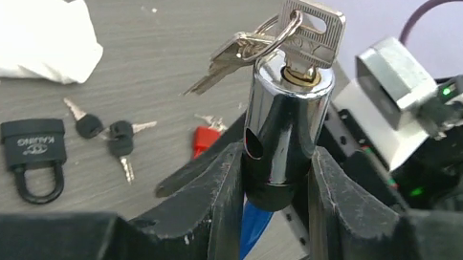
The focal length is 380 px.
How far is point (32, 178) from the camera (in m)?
0.383
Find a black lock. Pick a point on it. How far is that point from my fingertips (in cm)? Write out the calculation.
Where the fingertips would meet: pixel (272, 153), depth ≈ 14.9 cm
Black lock: pixel (33, 141), depth ≈ 37.8 cm
Ahead = object depth - fingertip depth = 37.8 - 14.9 = 22.9 cm
Right of the fingertips ≈ -24.7 cm
Down from the fingertips ≈ 1.5 cm
Total distance = √(ahead² + right² + down²) = √(22.9² + (-24.7)² + 1.5²) = 33.7 cm
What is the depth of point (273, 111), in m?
0.112
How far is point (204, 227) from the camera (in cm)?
7.0
